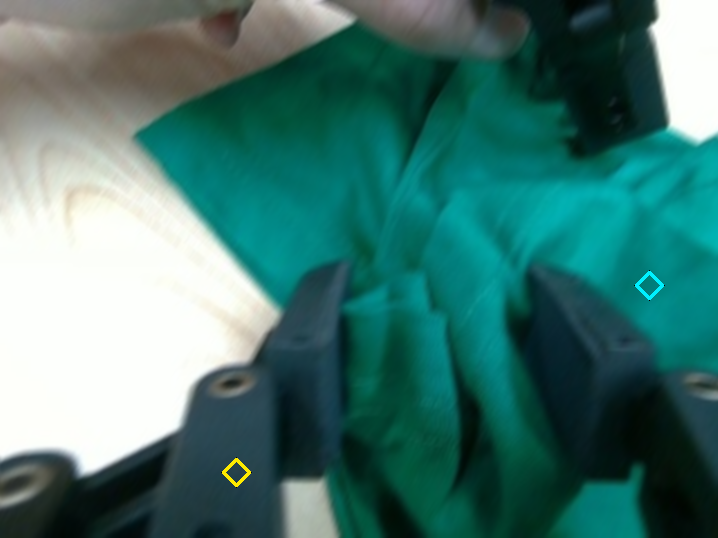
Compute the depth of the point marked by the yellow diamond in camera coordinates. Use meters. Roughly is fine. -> 0.05
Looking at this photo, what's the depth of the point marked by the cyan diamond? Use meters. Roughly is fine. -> 0.10
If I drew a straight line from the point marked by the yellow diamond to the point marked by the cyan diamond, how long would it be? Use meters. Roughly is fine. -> 0.09
